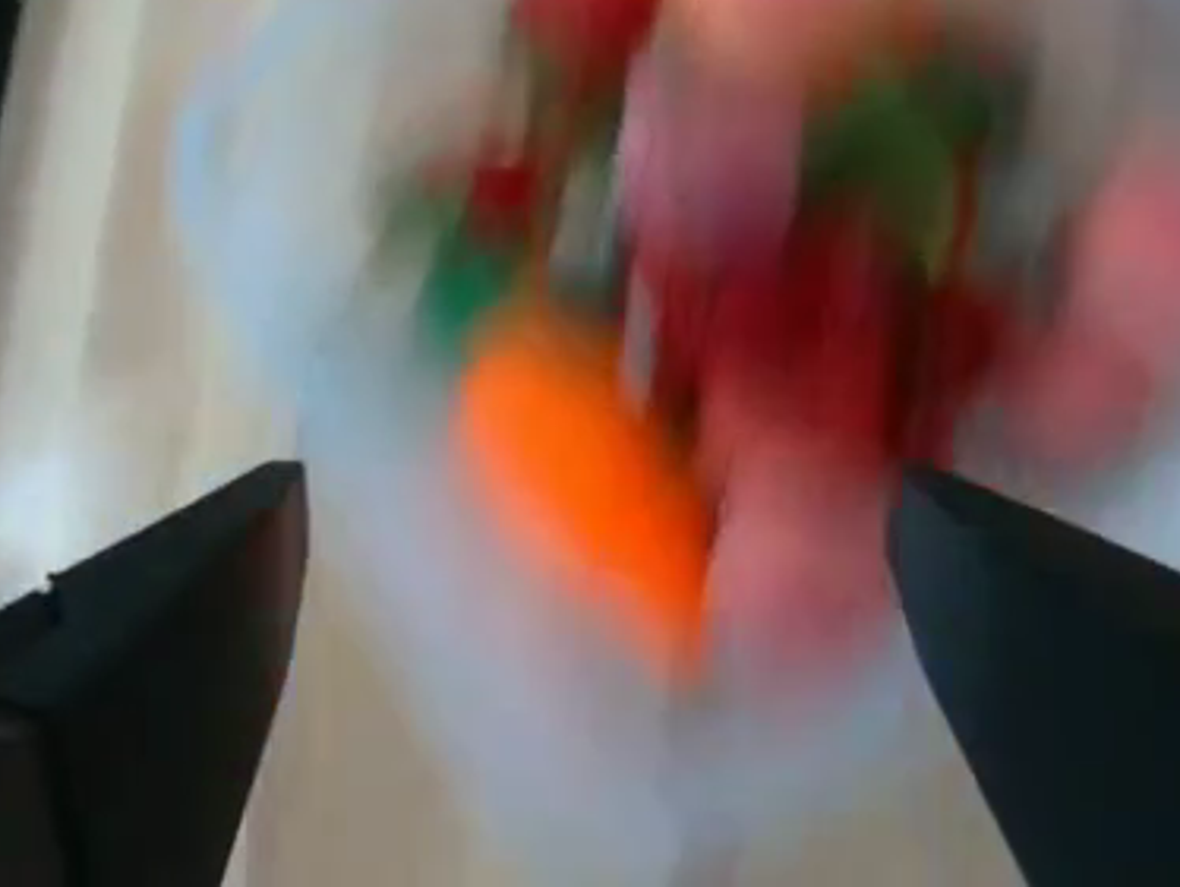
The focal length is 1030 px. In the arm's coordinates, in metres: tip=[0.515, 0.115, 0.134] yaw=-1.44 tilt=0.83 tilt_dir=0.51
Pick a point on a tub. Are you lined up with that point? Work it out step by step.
Tub: at (282, 225)
Where the gripper would land if it went straight down: (746, 609)
Gap right in the picture ≈ -0.126 m
Gap up in the picture ≈ 0.117 m
Picture right, in the arm's axes = (cos(yaw), sin(yaw)) = (cos(-1.44), sin(-1.44)) = (0.130, -0.991)
Picture up, in the arm's axes = (-sin(yaw), cos(yaw)) = (0.991, 0.130)
Move = gap right × picture right + gap up × picture up = -0.126 × (0.130, -0.991) + 0.117 × (0.991, 0.130) = (0.100, 0.140) m
Goal = tip + move = (0.515, 0.115) + (0.100, 0.140) = (0.615, 0.255) m
Distance to move = √(0.100² + 0.140²) = 0.172 m
Lined up (within 0.02 m)? 0.172 ≥ 0.02, so no
